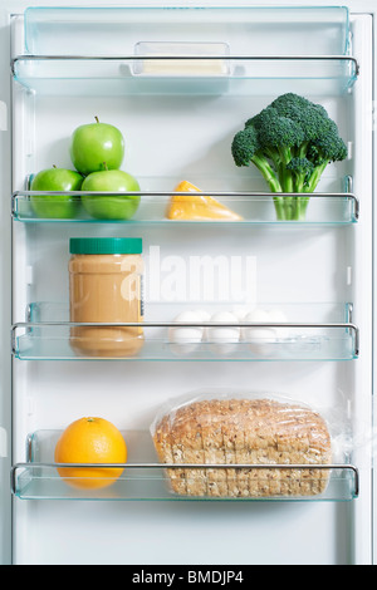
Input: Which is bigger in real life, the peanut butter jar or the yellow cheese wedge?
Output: The peanut butter jar
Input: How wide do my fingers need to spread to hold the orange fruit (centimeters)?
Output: 8.4 cm
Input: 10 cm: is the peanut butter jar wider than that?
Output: No
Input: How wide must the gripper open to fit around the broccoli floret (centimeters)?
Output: 13.9 cm
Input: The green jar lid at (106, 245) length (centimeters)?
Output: 8.8 cm
